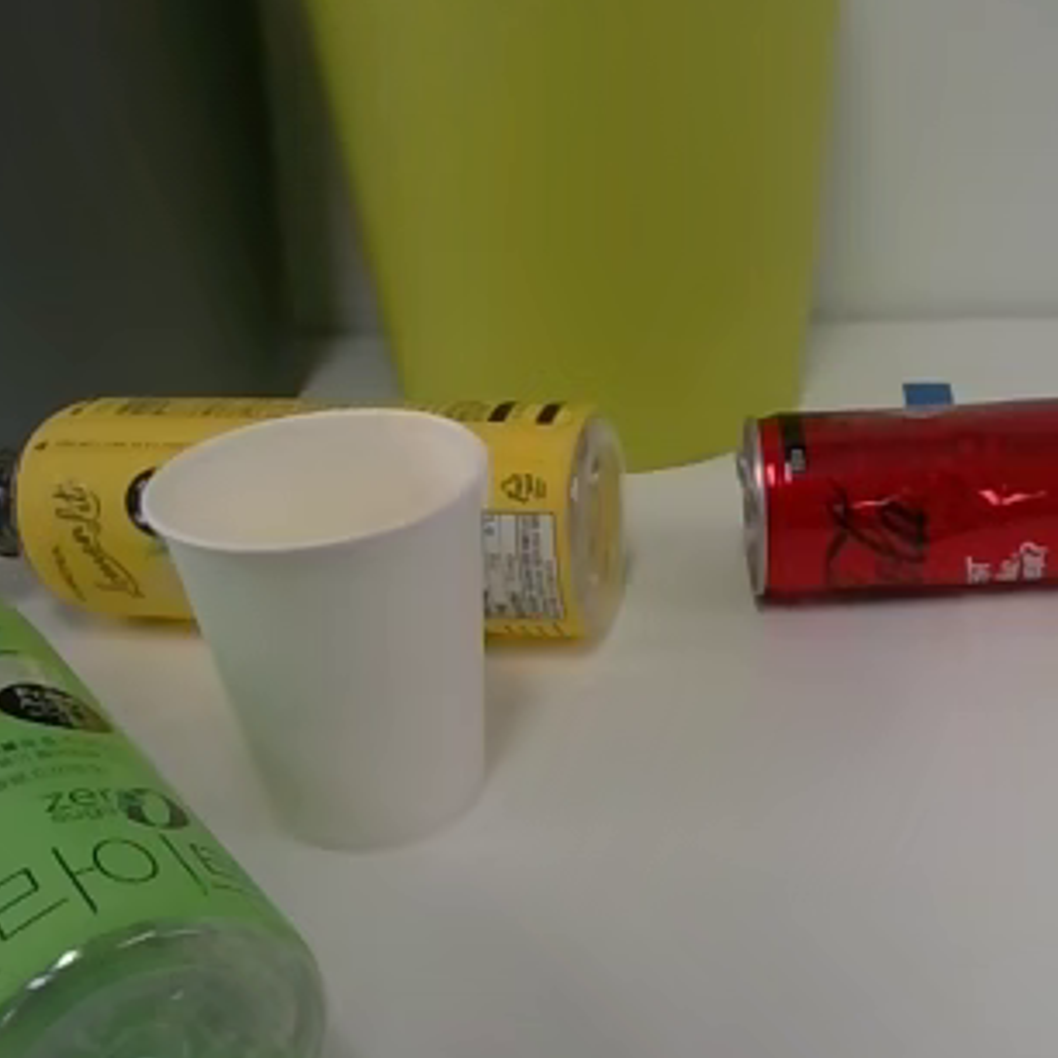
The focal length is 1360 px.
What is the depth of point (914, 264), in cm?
61.3
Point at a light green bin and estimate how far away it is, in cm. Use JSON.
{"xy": [575, 39], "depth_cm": 40.0}
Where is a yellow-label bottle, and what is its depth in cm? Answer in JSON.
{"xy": [91, 506], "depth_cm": 36.8}
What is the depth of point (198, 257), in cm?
48.8
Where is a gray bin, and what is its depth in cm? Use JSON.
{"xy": [39, 39], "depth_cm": 41.6}
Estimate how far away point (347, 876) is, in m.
0.302
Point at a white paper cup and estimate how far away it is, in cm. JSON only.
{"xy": [337, 620], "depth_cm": 26.7}
